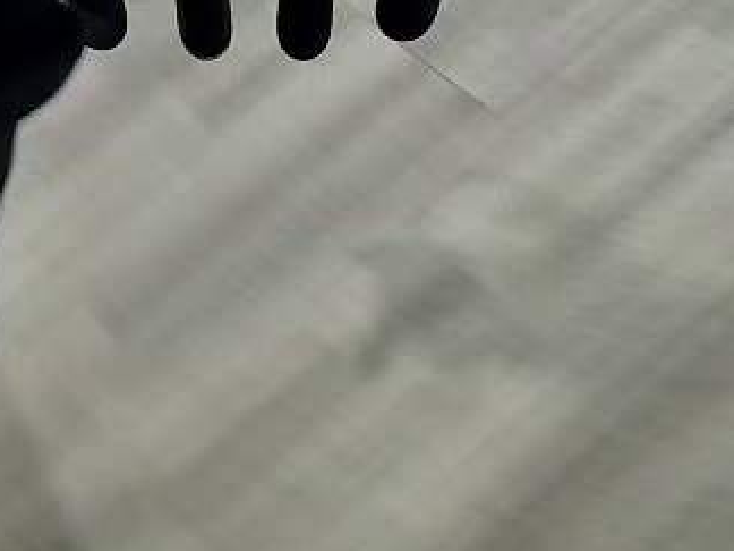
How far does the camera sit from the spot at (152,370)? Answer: about 677 millimetres
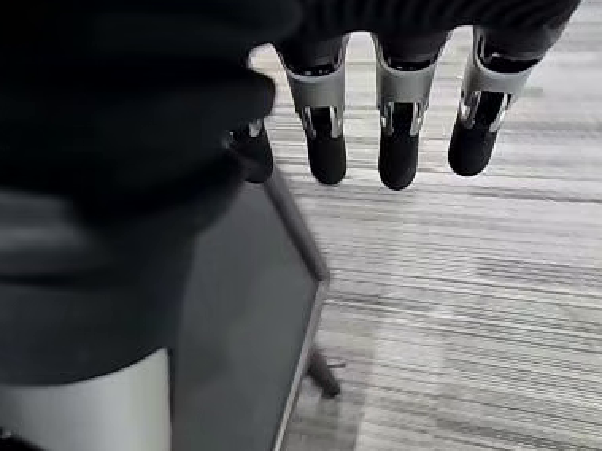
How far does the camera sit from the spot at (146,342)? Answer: about 72 millimetres
